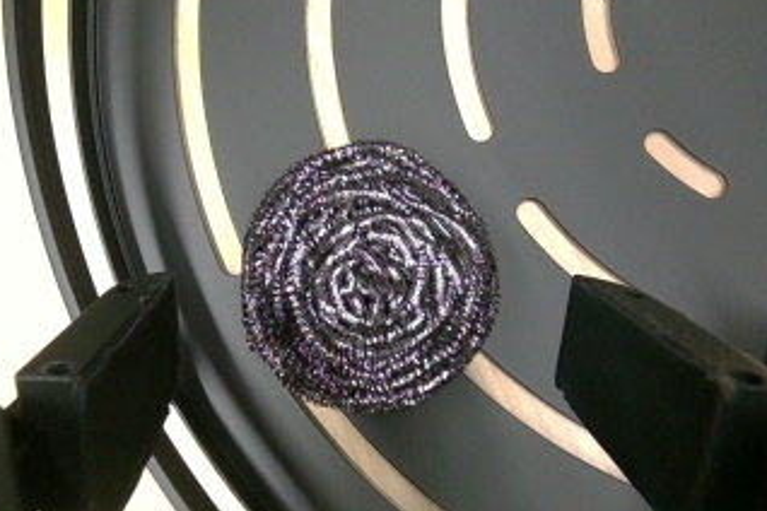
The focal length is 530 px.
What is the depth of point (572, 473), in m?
0.14
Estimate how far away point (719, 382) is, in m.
0.06
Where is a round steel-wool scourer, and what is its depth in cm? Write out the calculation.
Pixel: (370, 285)
Opposite edges: (370, 143), (370, 410)
Size in pixels = 410 - 143 = 267 px
Actual size ~ 6.1 cm
Depth = focal length * actual size / size in pixels = 530 * 6.1 / 267 = 12.1 cm
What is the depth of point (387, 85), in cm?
15.6
